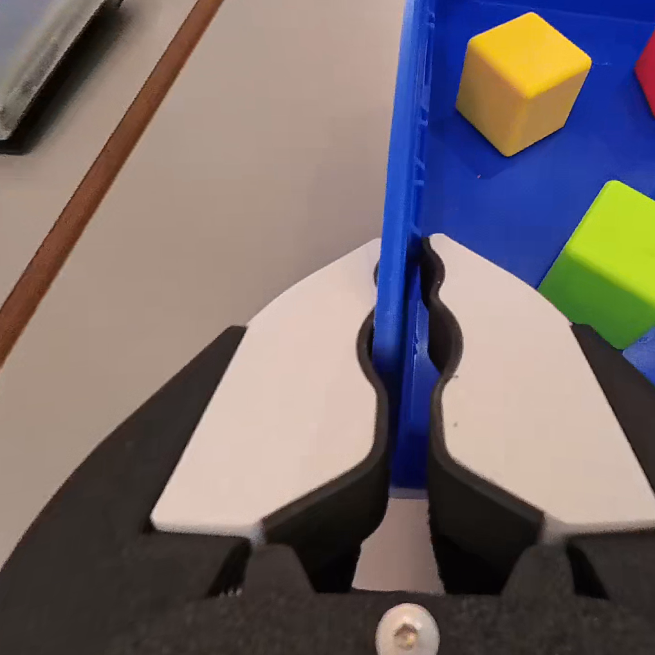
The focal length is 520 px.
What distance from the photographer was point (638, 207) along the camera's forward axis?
0.559 ft

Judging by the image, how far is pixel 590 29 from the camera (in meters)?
0.27

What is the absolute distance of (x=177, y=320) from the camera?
282 millimetres

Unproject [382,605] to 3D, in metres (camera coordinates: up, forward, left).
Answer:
(-0.027, 0.054, -0.006)

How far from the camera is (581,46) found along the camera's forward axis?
261mm

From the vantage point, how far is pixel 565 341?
0.280ft

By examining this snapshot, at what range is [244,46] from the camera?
1.275 ft

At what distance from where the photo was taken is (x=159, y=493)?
7.3 cm

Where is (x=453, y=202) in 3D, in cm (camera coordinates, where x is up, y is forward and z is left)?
(5.9, 22.6, -6.0)

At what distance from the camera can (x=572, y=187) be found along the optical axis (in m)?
0.23

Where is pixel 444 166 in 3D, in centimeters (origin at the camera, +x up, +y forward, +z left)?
(7.8, 23.5, -5.8)

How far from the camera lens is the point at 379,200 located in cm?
29.2
